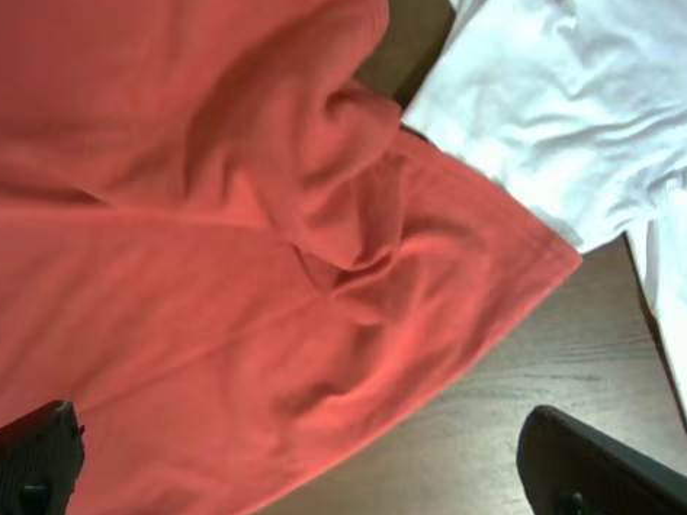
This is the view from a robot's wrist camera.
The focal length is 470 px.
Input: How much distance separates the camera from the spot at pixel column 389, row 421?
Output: 32.2 cm
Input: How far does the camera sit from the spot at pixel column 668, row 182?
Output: 30.1 cm
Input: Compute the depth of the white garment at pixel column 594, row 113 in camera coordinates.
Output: 29.5 cm
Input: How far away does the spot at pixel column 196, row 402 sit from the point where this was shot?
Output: 31.1 cm
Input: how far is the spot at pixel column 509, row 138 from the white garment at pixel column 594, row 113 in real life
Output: 5.2 cm
